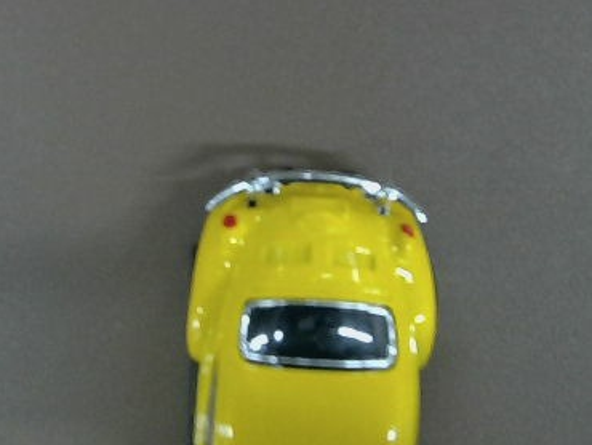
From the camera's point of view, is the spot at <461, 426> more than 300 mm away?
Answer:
No.
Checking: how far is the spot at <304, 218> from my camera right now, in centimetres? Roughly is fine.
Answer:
12
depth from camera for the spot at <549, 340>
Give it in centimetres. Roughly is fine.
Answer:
15
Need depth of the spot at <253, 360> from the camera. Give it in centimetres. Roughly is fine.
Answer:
11
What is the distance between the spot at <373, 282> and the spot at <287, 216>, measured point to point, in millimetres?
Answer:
18
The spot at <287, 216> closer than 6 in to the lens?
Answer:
Yes.
